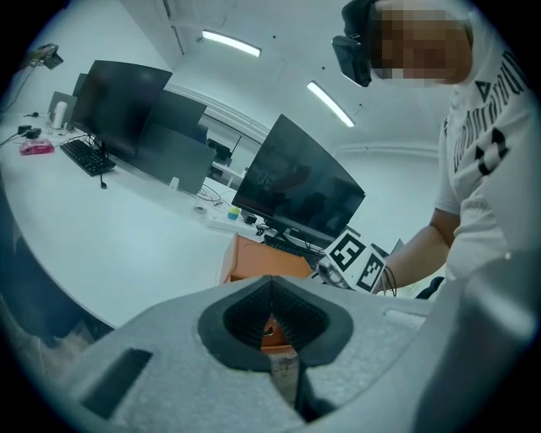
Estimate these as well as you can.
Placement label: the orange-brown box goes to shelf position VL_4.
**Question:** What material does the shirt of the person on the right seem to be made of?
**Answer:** The shirt appears to be made of fabric.

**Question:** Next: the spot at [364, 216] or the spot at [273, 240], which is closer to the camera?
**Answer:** spot at [273, 240]

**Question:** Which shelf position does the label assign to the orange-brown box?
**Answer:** The label assigns the orange-brown box to shelf position VL_4.

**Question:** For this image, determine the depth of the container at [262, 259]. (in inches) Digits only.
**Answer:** 12

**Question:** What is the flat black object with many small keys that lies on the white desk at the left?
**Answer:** A computer keyboard.

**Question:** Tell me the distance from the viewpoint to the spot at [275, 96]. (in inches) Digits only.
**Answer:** 102

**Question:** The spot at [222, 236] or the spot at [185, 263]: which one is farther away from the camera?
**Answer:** spot at [222, 236]

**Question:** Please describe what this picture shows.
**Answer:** The picture shows a wide-angle view past a gripper in a bright office, with computer monitors on white desks and a person in a white patterned shirt standing at the right.

